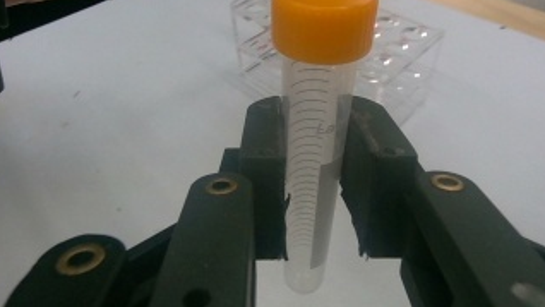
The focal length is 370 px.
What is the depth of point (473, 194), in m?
0.068
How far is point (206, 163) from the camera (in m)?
0.289
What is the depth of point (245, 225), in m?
0.061
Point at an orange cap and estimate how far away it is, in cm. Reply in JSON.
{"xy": [323, 2], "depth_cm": 6.0}
